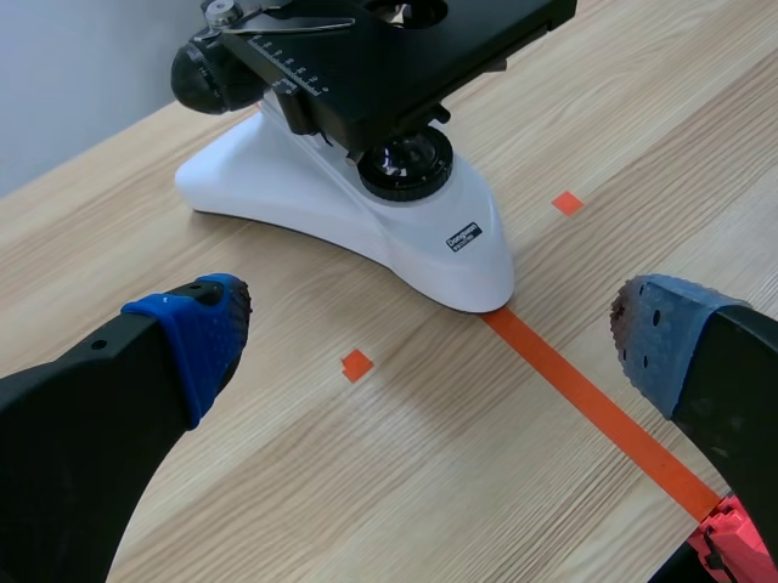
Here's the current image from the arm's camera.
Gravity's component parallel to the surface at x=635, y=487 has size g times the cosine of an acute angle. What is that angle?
around 90°
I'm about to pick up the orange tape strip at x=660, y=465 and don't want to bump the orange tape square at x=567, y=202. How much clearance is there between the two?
around 4.0 inches
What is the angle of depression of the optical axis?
around 58°
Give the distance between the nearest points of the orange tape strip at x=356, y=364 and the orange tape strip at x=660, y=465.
around 3.4 inches
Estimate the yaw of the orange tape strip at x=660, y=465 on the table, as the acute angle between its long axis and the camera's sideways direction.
around 52°
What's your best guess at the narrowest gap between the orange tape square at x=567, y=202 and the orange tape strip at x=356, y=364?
around 7.7 inches
